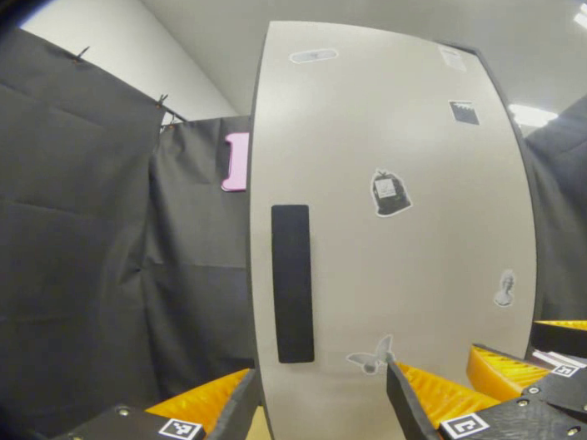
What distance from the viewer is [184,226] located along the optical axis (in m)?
1.01

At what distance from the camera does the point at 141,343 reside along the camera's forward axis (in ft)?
2.66

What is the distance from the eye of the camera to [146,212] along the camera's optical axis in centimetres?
102.1

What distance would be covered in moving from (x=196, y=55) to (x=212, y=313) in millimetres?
2414

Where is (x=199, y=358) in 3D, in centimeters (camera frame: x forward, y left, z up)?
(84.8, 37.2, -59.2)

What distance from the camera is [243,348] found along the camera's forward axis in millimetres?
852

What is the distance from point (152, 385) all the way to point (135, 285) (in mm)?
476

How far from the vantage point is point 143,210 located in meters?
1.01

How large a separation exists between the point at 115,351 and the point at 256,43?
2.53m

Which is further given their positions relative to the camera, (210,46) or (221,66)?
(221,66)

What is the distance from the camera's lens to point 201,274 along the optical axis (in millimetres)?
944

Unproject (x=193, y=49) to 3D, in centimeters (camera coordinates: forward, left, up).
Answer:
(179.3, 92.5, 173.5)

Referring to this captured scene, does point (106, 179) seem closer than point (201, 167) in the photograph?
Yes

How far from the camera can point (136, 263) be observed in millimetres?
924

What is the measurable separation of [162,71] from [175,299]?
1803mm

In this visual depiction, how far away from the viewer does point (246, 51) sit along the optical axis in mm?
1898

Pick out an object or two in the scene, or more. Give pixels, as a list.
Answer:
- pale grey cabinet door (415, 259)

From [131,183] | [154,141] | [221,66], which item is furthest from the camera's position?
[221,66]
